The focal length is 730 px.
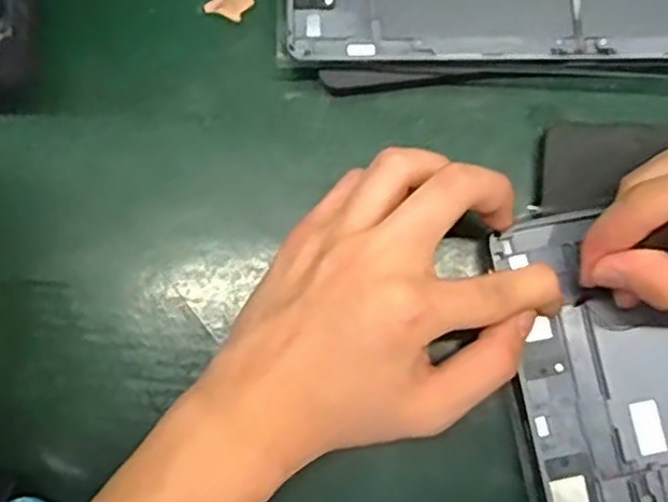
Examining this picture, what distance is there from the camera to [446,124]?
0.326m

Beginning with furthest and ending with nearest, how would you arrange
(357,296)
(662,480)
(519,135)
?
(519,135) → (662,480) → (357,296)

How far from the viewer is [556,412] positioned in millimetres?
295

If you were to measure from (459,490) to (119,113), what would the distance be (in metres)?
0.222

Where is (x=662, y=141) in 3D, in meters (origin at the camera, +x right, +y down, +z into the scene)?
(0.142, -0.047, 0.312)

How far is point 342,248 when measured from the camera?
0.879ft

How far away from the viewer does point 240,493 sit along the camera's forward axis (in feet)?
0.888

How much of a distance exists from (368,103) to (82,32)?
136 mm

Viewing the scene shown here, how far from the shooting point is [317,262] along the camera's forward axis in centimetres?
27.4

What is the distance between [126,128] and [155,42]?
0.141 ft

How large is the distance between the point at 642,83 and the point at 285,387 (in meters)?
0.208

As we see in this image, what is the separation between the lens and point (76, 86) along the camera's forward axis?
334 mm

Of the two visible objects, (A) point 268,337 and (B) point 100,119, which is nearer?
(A) point 268,337

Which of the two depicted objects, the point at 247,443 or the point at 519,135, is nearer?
the point at 247,443

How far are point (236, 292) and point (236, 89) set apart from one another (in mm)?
93

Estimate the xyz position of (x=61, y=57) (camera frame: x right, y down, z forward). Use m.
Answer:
(-0.124, -0.088, 0.336)

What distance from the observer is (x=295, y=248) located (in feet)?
0.947

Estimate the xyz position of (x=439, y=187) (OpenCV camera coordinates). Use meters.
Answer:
(0.038, -0.023, 0.263)

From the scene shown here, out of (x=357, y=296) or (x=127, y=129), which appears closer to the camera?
(x=357, y=296)

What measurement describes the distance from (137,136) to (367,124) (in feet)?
0.341

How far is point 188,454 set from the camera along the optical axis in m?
0.274

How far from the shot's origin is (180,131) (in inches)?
13.05

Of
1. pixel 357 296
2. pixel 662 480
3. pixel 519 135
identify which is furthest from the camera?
pixel 519 135
